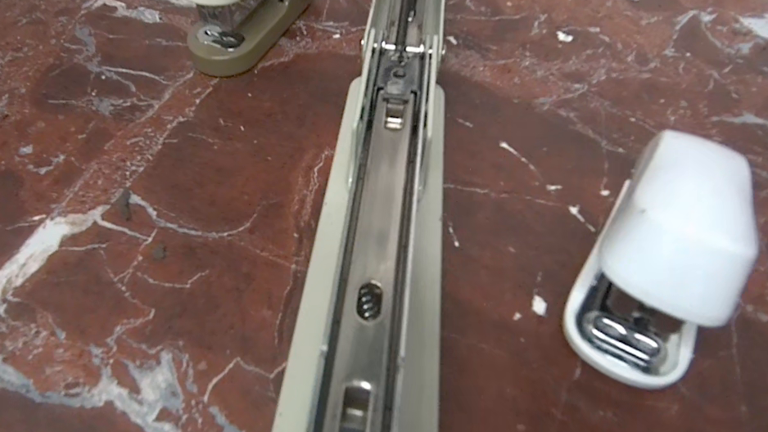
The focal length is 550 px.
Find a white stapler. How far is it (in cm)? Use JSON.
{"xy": [673, 257], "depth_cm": 10.9}
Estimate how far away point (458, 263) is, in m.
0.153
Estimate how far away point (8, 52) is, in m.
0.217
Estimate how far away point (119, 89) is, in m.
0.202
